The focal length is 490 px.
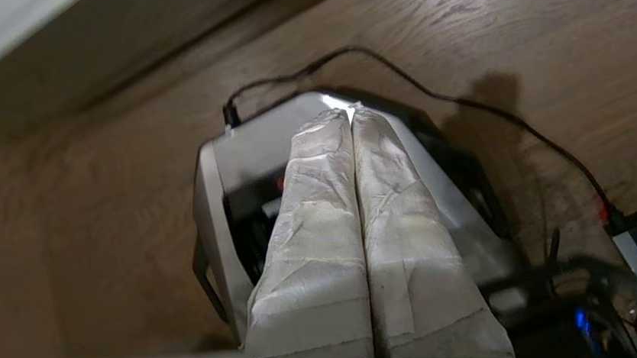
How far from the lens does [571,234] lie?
965 millimetres

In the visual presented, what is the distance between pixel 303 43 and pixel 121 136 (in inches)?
21.27

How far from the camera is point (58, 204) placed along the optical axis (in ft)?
4.445

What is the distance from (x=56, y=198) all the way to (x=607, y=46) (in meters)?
1.367

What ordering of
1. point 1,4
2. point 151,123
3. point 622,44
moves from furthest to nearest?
1. point 151,123
2. point 622,44
3. point 1,4

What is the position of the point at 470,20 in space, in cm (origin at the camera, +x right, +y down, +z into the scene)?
(28.4, -29.4, 90.4)

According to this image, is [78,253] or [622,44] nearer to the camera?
[622,44]

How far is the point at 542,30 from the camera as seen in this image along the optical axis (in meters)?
0.872

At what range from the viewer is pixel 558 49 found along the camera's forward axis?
873mm

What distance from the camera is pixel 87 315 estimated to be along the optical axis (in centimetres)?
145.0

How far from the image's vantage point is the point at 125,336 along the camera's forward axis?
142.6 centimetres

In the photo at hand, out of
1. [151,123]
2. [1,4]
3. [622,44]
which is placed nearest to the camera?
[1,4]

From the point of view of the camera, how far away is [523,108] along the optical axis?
0.922 meters

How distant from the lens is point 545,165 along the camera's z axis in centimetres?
94.7

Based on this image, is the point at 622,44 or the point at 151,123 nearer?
the point at 622,44

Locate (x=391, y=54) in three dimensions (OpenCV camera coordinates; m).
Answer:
(0.146, -0.247, 0.968)

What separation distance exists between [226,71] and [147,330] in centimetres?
78.6

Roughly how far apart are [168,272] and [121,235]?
0.544 ft

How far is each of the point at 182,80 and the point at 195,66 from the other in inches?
1.98

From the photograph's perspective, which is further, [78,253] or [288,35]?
[78,253]

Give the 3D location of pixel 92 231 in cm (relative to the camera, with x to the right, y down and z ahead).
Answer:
(-62.2, 14.7, 134.3)

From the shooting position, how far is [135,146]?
3.994 feet

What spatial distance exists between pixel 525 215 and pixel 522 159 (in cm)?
11.5
